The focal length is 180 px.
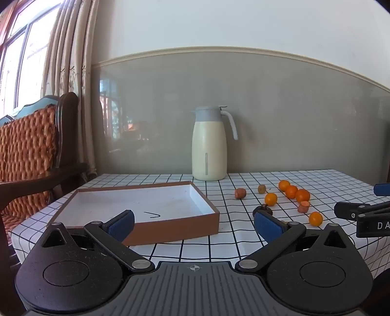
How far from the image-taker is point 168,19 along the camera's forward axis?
0.671 metres

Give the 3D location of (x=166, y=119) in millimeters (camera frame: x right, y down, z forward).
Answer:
(-126, -209, 763)

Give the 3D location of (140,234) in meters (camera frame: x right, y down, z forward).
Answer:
(-0.094, 0.115, 0.290)

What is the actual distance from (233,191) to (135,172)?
47.7 cm

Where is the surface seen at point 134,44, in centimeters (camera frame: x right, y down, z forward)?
(-29.5, -60.3, 70.6)

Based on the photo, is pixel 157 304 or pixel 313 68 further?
pixel 313 68

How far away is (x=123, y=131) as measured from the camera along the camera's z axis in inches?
30.69

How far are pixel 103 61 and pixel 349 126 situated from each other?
4.376 feet

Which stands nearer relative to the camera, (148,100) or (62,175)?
(62,175)

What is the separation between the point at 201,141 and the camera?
63.9cm

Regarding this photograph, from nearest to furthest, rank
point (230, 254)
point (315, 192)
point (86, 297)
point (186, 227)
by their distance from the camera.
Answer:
point (86, 297)
point (230, 254)
point (186, 227)
point (315, 192)

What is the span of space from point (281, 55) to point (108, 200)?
0.926m

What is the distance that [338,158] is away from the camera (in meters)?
0.756

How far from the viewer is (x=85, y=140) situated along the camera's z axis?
2.434 feet

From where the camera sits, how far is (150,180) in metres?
0.681

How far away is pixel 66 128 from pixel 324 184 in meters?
1.068

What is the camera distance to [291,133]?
29.43 inches

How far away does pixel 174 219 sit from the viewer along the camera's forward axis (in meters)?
0.300

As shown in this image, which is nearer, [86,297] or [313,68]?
[86,297]

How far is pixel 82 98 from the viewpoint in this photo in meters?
0.699

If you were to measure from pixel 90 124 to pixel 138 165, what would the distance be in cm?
31.4

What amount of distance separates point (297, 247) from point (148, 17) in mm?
1043

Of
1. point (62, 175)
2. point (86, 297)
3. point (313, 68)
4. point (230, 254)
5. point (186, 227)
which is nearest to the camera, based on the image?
point (86, 297)
